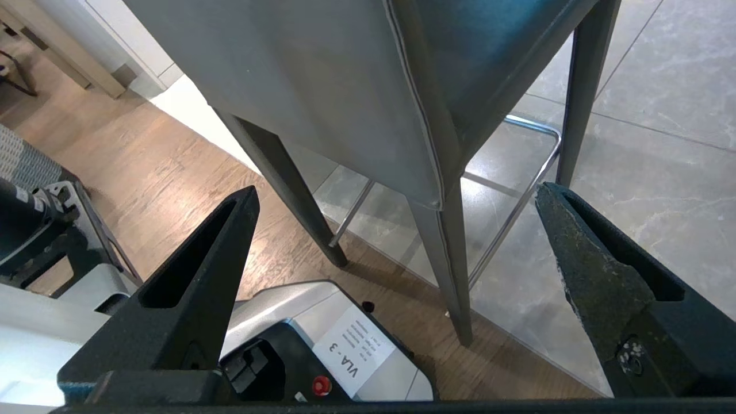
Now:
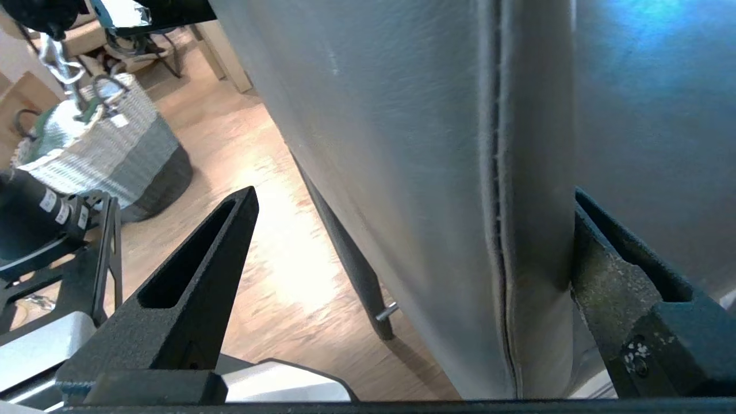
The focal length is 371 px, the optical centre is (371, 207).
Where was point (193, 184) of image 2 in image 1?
[94, 205]
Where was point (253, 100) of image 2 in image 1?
[132, 103]
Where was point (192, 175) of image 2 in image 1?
[90, 196]
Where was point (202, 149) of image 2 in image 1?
[91, 167]
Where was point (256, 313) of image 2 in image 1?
hidden
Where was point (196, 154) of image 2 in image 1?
[87, 174]
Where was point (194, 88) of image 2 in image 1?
[58, 104]
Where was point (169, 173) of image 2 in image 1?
hidden
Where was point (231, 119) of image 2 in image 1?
[113, 128]
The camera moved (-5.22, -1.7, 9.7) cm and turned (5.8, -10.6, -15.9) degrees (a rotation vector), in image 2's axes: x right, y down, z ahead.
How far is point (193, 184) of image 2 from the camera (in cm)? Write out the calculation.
In image 1: (94, 205)
Lens distortion: small
With the camera's turn undone = (94, 205) rotated by (-5.8, 10.6, 15.9) degrees = (194, 182)
Shift in y = 182 - 184 = -2 px, too small to triangulate
Depth ≈ 149.9 cm
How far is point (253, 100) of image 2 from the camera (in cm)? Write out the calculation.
In image 1: (132, 103)
Lens distortion: small
With the camera's turn undone = (132, 103) rotated by (-5.8, 10.6, 15.9) degrees = (251, 104)
Shift in y = 104 - 100 = 4 px, too small to triangulate
Depth ≈ 180.1 cm
